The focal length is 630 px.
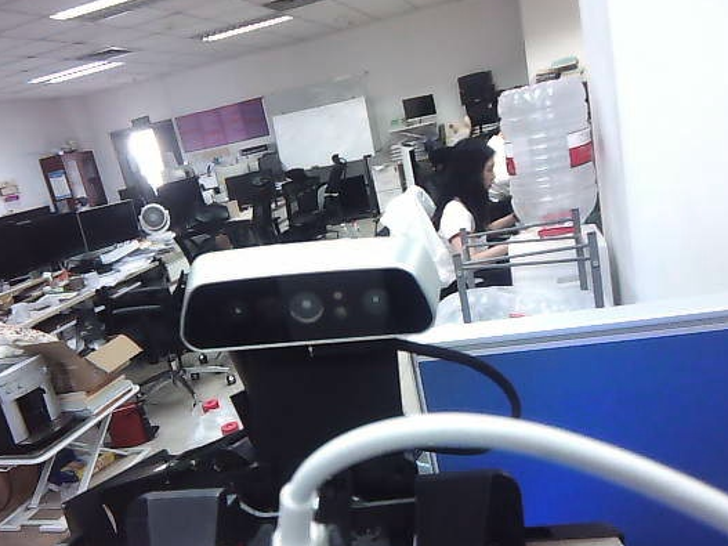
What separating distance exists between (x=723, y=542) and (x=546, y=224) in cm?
134.8

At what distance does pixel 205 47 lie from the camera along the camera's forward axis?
5896 mm

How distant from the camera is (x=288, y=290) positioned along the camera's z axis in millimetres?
183

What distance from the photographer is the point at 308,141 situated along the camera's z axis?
6011mm

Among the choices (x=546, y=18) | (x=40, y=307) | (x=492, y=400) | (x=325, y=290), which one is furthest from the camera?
(x=546, y=18)

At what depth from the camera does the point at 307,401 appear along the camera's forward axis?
201 millimetres

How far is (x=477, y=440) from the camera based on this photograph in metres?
0.094

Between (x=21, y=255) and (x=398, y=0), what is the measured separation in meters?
3.948

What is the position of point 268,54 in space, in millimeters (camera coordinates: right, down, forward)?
(-908, -2076, 6055)

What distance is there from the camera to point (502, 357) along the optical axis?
1.889 feet

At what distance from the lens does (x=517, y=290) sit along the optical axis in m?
1.792

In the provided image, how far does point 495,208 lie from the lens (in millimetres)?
2476

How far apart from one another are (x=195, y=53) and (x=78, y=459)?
4.162m

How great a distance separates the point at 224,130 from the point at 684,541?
5.938 m

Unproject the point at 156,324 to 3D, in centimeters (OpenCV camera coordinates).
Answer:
(-114.0, 28.2, 343.8)

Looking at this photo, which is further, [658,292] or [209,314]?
[658,292]

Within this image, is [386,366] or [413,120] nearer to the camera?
[386,366]
